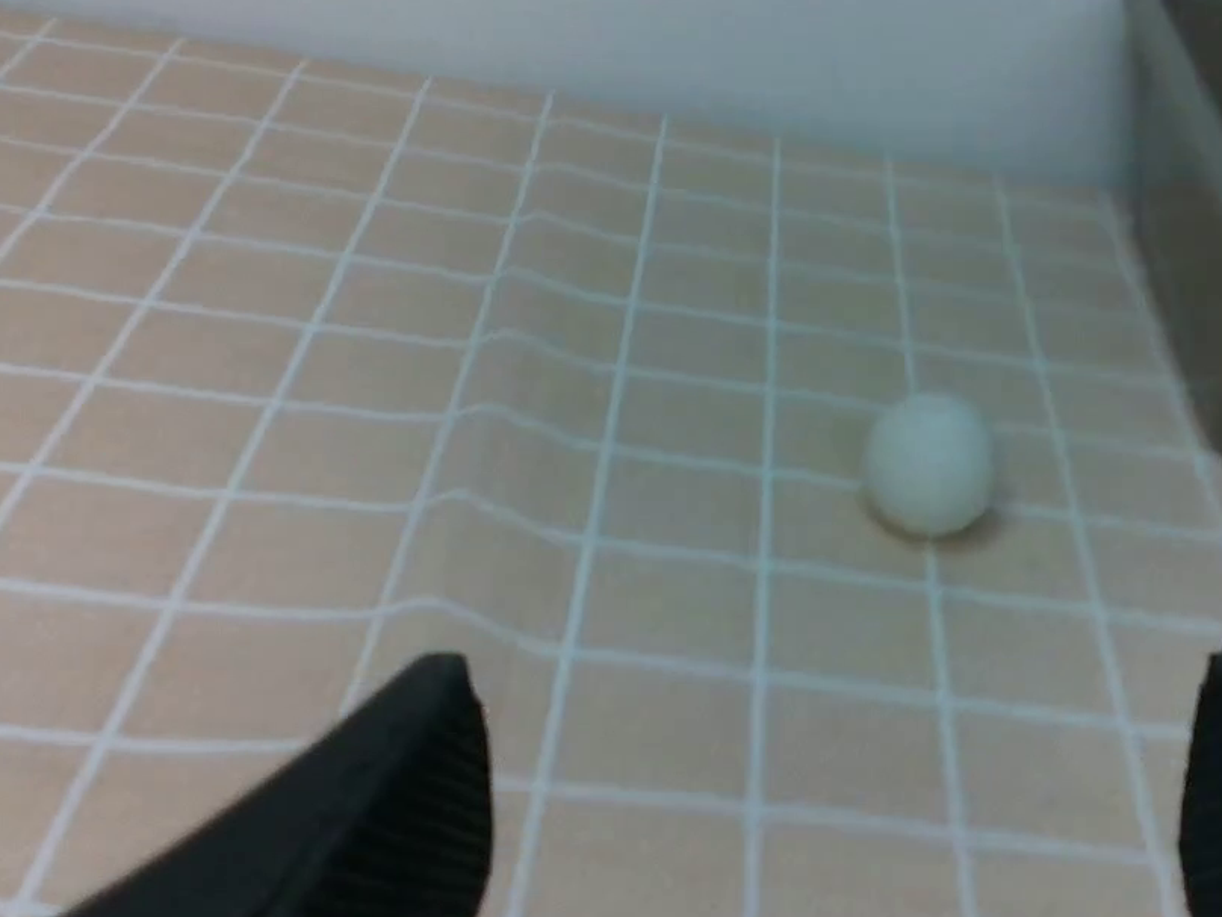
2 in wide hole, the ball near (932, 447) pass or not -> Yes.
